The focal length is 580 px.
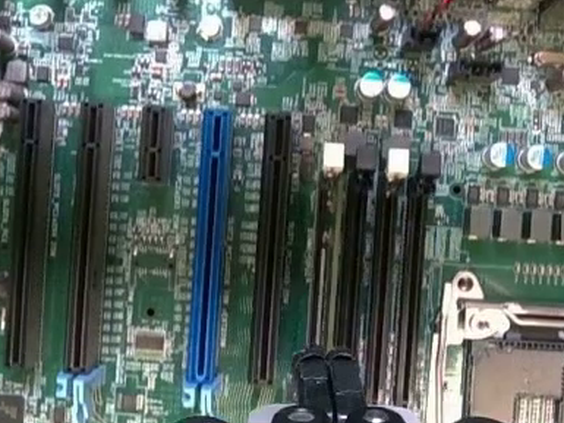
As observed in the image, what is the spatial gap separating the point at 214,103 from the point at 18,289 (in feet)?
0.296

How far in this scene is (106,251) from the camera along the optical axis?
0.648ft

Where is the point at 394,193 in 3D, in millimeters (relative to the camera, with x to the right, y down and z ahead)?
(38, -6, 195)

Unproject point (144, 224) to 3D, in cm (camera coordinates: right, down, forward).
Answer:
(-4.7, 0.5, 19.9)

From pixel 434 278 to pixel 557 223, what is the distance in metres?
0.046

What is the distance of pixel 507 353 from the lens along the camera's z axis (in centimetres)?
19.8

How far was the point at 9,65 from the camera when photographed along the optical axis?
0.640 feet

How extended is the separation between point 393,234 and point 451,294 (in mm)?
29

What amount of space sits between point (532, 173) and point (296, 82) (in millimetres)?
88

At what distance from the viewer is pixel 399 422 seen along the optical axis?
0.114m

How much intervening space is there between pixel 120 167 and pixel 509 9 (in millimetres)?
146

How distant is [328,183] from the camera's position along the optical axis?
0.193m

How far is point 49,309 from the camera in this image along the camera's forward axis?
197 millimetres

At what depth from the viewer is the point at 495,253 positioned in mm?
200

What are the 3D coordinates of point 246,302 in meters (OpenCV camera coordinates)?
(-0.012, 0.031, 0.199)

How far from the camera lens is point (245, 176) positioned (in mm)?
199

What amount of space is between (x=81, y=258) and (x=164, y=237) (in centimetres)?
2.8

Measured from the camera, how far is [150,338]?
19.8 centimetres
